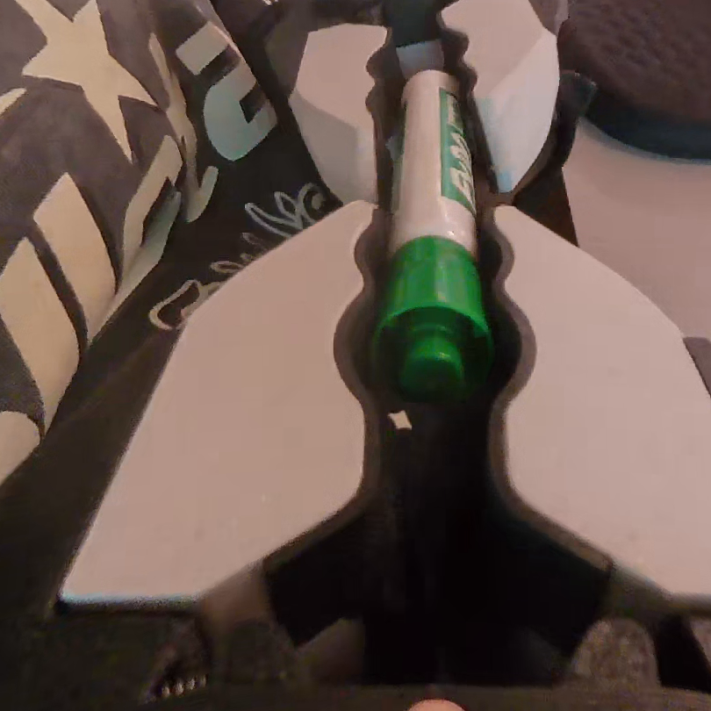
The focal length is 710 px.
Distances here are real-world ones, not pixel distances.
Q: distance between the spot at pixel (434,287) and the spot at pixel (366,111)? Round it.

3 in.

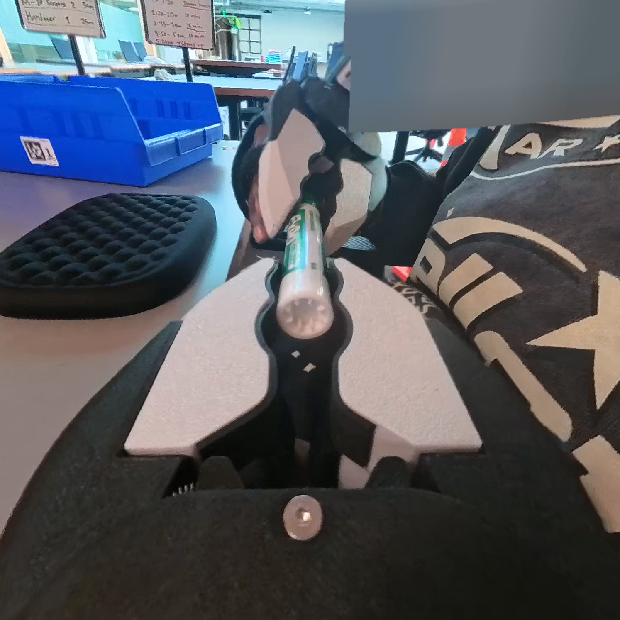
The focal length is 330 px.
Q: distance between the spot at pixel (33,383) and the blue bin near (72,122)? Round it.

13 in.

